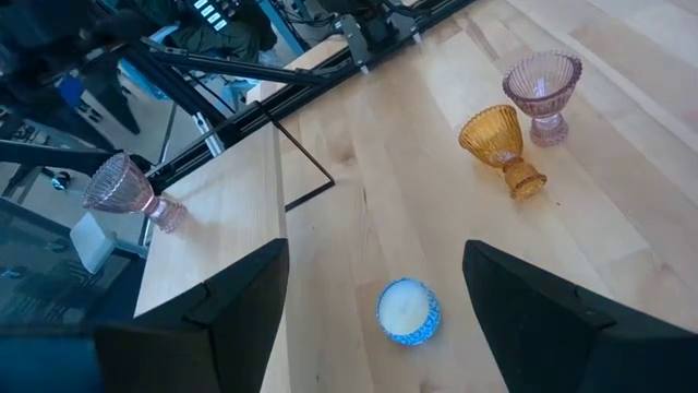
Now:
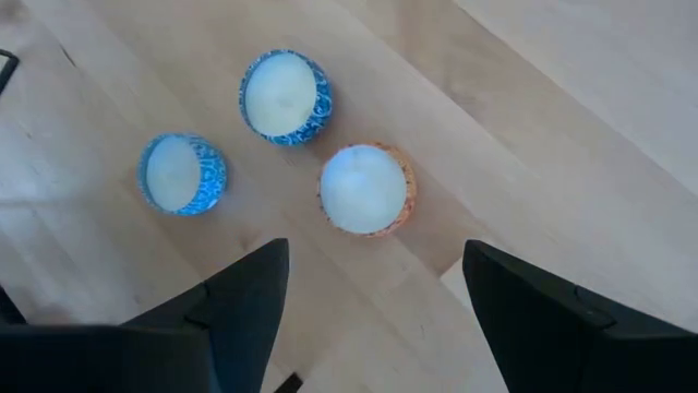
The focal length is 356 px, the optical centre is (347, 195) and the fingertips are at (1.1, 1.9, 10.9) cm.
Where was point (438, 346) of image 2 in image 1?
out of view
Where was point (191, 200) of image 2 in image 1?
[409, 333]
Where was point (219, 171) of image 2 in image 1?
[435, 324]
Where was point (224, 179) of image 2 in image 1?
[434, 330]
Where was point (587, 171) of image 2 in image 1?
out of view
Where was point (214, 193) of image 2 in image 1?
[424, 337]
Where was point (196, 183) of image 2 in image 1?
[419, 324]
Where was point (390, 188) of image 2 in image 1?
out of view
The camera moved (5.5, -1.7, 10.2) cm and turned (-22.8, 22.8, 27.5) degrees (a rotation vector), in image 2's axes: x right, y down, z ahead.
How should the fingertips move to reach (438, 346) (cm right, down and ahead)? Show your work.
Match in image 1: out of view, so can't triangulate
Estimated depth ≈ 24.3 cm
Right of the camera = (x - centre x) · depth / focal length = (438 - 347) · 24.3 / 356 = 6.2 cm
Down from the camera = (y - centre y) · depth / focal length = (346 - 195) · 24.3 / 356 = 10.3 cm
Offset = (right, down, depth) - fingertips = (6.2, 10.3, 24.3) - (1.1, 1.9, 10.9) = (5.1, 8.4, 13.4) cm
Would the fingertips close on that exact spot? no
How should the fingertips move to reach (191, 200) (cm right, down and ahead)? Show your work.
Match in image 1: (409, 333)
Lens distortion: small
Without the rotation = (409, 333) rotated by (22.8, -22.8, -27.5) degrees = (290, 180)
Disparity in x = 290 - 191 = 99 px
Pixels from centre = 290 - 347 = -57 px
Depth = (focal length · move right - pixels from centre · move ahead) / disparity = (356 · 5.5 - (-57) · 10.2) / 99 = (1958 - (-581.4)) / 99 = 2539.4 / 99 = 25.7 cm
Right of the camera = (x - centre x) · depth / focal length = (191 - 347) · 25.7 / 356 = -11.3 cm
Down from the camera = (y - centre y) · depth / focal length = (200 - 195) · 25.7 / 356 = 0.4 cm
Offset = (right, down, depth) - fingertips = (-11.3, 0.4, 25.7) - (1.1, 1.9, 10.9) = (-12.4, -1.5, 14.8) cm
Would the fingertips close on that exact spot? no
